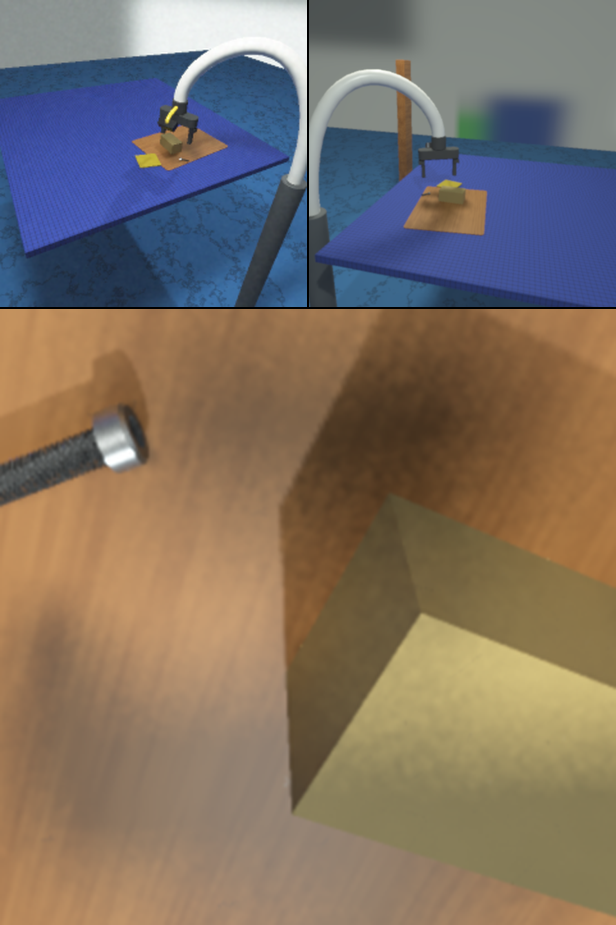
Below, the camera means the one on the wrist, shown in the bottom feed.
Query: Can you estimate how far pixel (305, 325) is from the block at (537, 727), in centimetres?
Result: ~8.5 centimetres
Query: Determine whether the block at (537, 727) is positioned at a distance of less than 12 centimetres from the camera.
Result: no
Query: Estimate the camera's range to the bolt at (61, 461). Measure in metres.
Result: ~0.176 metres
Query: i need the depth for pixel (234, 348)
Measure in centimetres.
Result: ~17.5 centimetres
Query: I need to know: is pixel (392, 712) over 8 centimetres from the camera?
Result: yes
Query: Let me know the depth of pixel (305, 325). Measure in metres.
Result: ~0.174 metres
